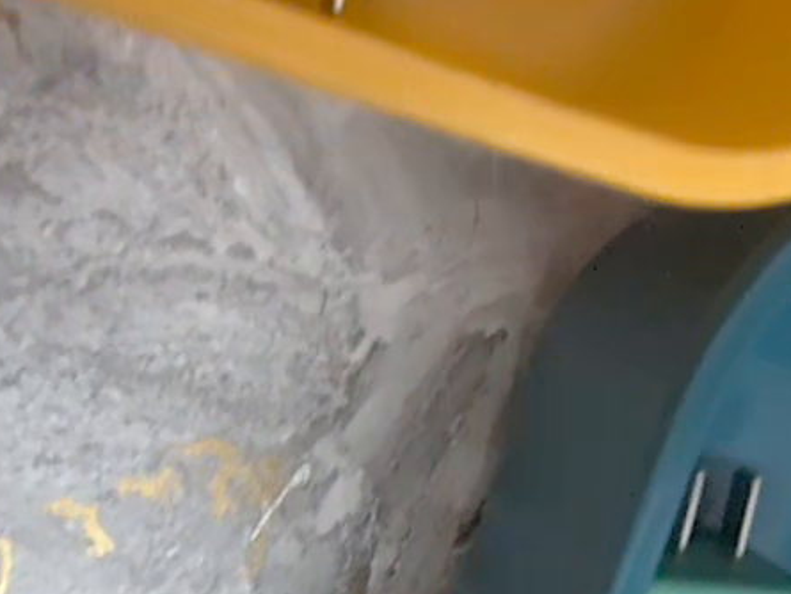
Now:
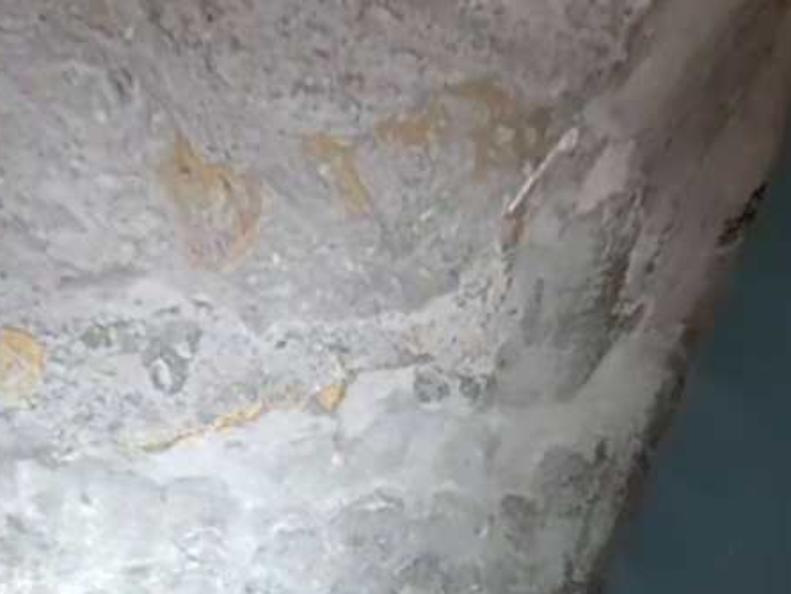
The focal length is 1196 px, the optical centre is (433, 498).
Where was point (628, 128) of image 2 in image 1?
[356, 460]
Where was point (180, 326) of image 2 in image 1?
out of view
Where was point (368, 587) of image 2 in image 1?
out of view
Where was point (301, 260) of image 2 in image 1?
out of view
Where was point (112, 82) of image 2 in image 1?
out of view
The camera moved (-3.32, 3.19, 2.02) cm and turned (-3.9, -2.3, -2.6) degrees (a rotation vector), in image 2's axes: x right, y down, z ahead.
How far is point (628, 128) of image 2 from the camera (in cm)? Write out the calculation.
In image 1: (356, 460)
Lens distortion: small, but non-square pixels can throw off triangulation
Estimated depth ≈ 17.9 cm
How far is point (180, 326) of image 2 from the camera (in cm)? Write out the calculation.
In image 1: out of view, so can't triangulate
Estimated depth ≈ 16.8 cm
